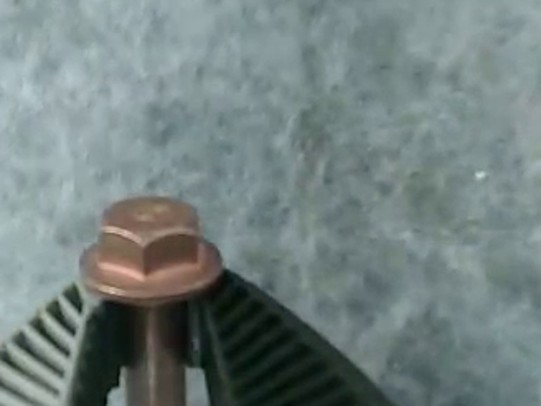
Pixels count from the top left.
How much farther point (79, 103) is than the copper bolt near (152, 251) from the camera: 2.8 centimeters.
By my estimate, point (195, 385) is 13.8 centimeters from the camera.
Point (378, 314) sits 14.5 centimeters from the camera.
The Euclidean distance from point (325, 377) to the copper bolt near (152, 251) measures 2.9 centimeters.
Taking depth into account, point (495, 231) and point (79, 103) are 8.2 centimeters apart.
